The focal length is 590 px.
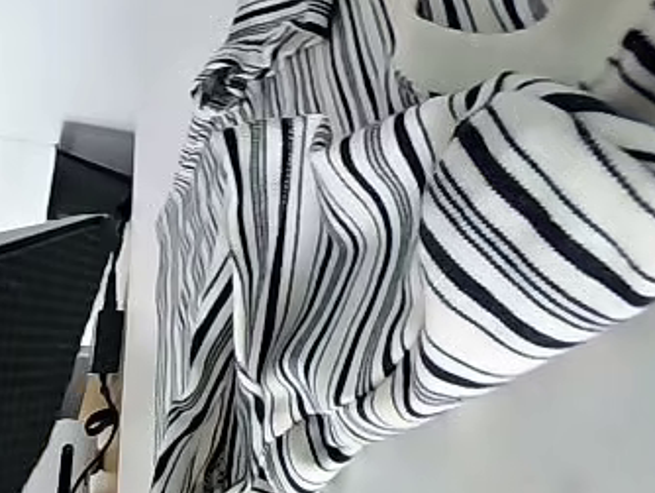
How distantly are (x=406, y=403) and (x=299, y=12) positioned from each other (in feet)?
0.541

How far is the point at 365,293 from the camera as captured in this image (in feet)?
0.522

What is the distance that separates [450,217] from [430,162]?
0.107ft

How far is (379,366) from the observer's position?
0.155m

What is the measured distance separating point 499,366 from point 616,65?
0.054 metres

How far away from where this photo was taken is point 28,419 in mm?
78

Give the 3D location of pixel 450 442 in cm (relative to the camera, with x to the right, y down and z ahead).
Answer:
(3.2, 5.0, 15.3)

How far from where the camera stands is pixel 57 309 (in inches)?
3.30

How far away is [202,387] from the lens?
297 mm

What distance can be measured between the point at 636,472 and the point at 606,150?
0.066m

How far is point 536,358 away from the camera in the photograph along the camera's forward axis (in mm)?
107

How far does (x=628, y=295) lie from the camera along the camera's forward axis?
7.7 cm

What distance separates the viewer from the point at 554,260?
79 mm

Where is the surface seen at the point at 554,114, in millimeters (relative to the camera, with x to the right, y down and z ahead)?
(31, -18, 78)

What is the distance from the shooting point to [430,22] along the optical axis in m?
0.155

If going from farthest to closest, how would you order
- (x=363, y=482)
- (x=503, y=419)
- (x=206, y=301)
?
(x=206, y=301), (x=363, y=482), (x=503, y=419)

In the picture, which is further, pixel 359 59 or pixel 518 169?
pixel 359 59

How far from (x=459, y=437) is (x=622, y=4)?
0.349 feet

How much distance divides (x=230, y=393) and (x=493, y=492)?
0.161 meters

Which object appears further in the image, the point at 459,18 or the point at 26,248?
the point at 459,18

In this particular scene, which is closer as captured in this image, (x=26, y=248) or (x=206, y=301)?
(x=26, y=248)

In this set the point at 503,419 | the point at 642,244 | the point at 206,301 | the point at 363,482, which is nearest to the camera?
the point at 642,244

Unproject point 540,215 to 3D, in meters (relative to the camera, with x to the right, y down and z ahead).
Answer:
(0.029, -0.004, 0.078)
